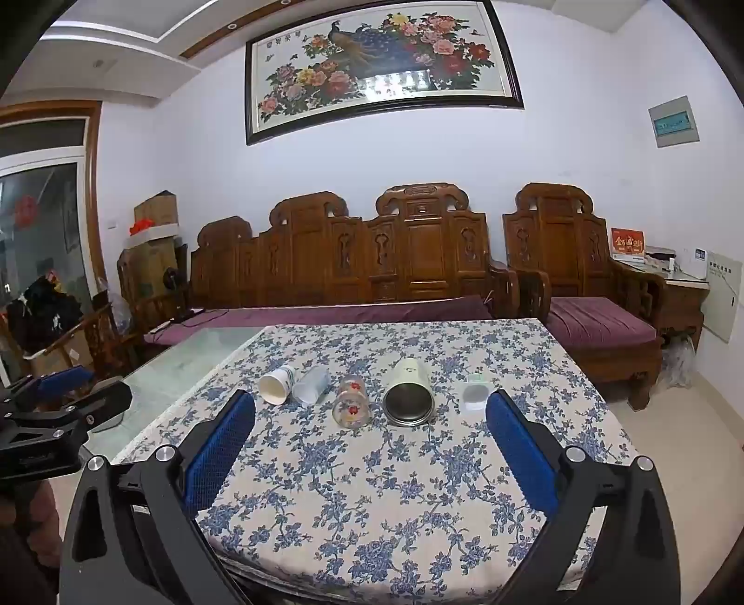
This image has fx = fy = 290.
Question: I'm about to grab the white paper cup near (275, 385). How wide is it, in cm?
Answer: About 6.5 centimeters.

Question: Need depth of the white paper cup near (275, 385) from the camera. In cm, please.
Answer: About 57.4 centimeters.

